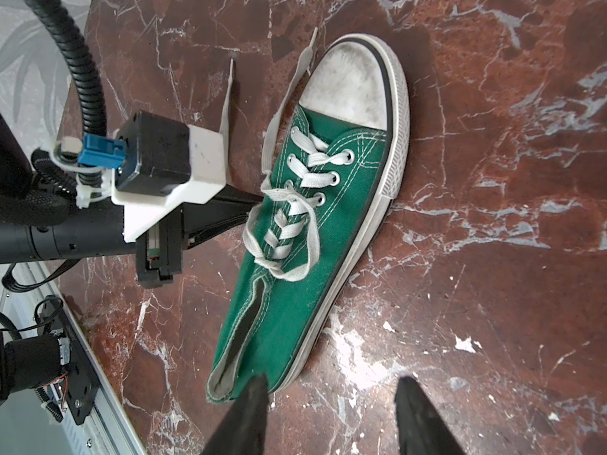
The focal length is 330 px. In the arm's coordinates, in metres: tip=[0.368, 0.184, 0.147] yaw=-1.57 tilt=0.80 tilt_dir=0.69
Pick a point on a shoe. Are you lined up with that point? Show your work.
Shoe: pixel (331, 184)
Going straight down, the gripper lands at: (442, 311)
Error right in the picture ≈ -0.061 m
Error up in the picture ≈ 0.078 m
Picture right, in the arm's axes = (cos(yaw), sin(yaw)) = (cos(-1.57), sin(-1.57)) = (0.001, -1.000)
Picture up, in the arm's axes = (-sin(yaw), cos(yaw)) = (1.000, 0.001)
Move = error right × picture right + error up × picture up = -0.061 × (0.001, -1.000) + 0.078 × (1.000, 0.001) = (0.078, 0.061) m
Goal = tip + move = (0.368, 0.184) + (0.078, 0.061) = (0.446, 0.245) m
Length of the move = √(0.078² + 0.061²) = 0.099 m
Lined up (within 0.02 m)? 0.099 ≥ 0.02, so no
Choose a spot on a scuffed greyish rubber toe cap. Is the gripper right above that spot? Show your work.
Scuffed greyish rubber toe cap: pixel (344, 94)
Going straight down, the gripper lands at: (442, 311)
Error right in the picture ≈ -0.045 m
Error up in the picture ≈ 0.131 m
Picture right, in the arm's axes = (cos(yaw), sin(yaw)) = (cos(-1.57), sin(-1.57)) = (0.001, -1.000)
Picture up, in the arm's axes = (-sin(yaw), cos(yaw)) = (1.000, 0.001)
Move = error right × picture right + error up × picture up = -0.045 × (0.001, -1.000) + 0.131 × (1.000, 0.001) = (0.131, 0.045) m
Goal = tip + move = (0.368, 0.184) + (0.131, 0.045) = (0.499, 0.229) m
Length of the move = √(0.131² + 0.045²) = 0.139 m
Lined up (within 0.02 m)? 0.139 ≥ 0.02, so no
